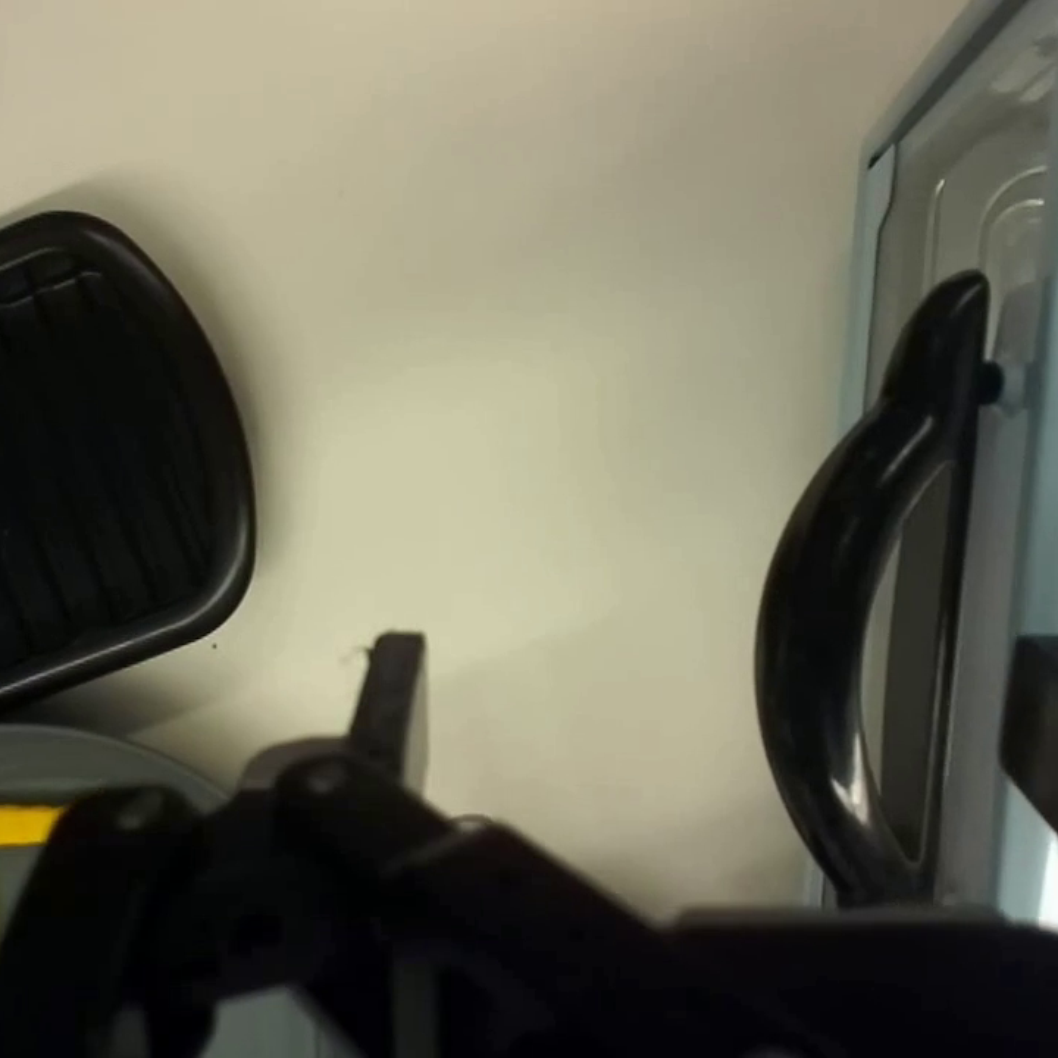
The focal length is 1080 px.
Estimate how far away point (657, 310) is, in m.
0.376
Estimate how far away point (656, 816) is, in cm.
39.1
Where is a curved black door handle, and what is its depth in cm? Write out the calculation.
Location: (913, 435)
Opposite edges: (825, 874), (904, 328)
Apparent size = sqrt((904 - 825)**2 + (874 - 328)**2) = 552 px
Physical size ~ 10.2 cm
Depth = focal length * physical size / apparent size = 1080 * 10.2 / 552 = 20.0 cm
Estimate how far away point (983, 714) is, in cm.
18.8
